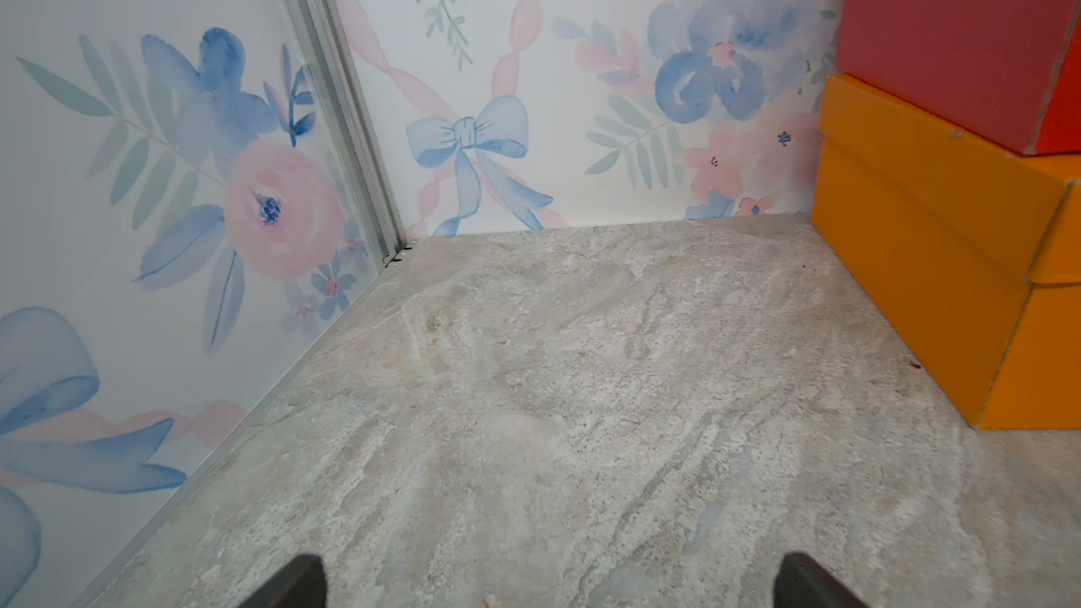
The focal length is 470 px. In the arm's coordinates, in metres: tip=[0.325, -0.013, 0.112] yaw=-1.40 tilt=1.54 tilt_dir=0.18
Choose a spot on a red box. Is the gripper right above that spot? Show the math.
Red box: pixel (1027, 5)
Where the gripper would land: below the image
Error right in the image ≈ 0.194 m
Error up in the image ≈ 0.153 m
Image right, in the arm's axes = (cos(yaw), sin(yaw)) = (cos(-1.40), sin(-1.40)) = (0.170, -0.985)
Image up, in the arm's axes = (-sin(yaw), cos(yaw)) = (0.985, 0.170)
Move = error right * image right + error up * image up = 0.194 * (0.170, -0.985) + 0.153 * (0.985, 0.170) = (0.184, -0.165) m
Target = tip + move = (0.325, -0.013) + (0.184, -0.165) = (0.509, -0.178) m
Distance to move = sqrt(0.184^2 + (-0.165)^2) = 0.247 m
Lined up (within 0.02 m)? 0.247 >= 0.02, so no
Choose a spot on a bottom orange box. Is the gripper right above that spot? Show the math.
Bottom orange box: pixel (1057, 283)
Where the gripper would land: below the image
Error right in the image ≈ 0.199 m
Error up in the image ≈ 0.110 m
Image right, in the arm's axes = (cos(yaw), sin(yaw)) = (cos(-1.40), sin(-1.40)) = (0.170, -0.985)
Image up, in the arm's axes = (-sin(yaw), cos(yaw)) = (0.985, 0.170)
Move = error right * image right + error up * image up = 0.199 * (0.170, -0.985) + 0.110 * (0.985, 0.170) = (0.142, -0.177) m
Target = tip + move = (0.325, -0.013) + (0.142, -0.177) = (0.467, -0.190) m
Distance to move = sqrt(0.142^2 + (-0.177)^2) = 0.227 m
Lined up (within 0.02 m)? 0.227 >= 0.02, so no
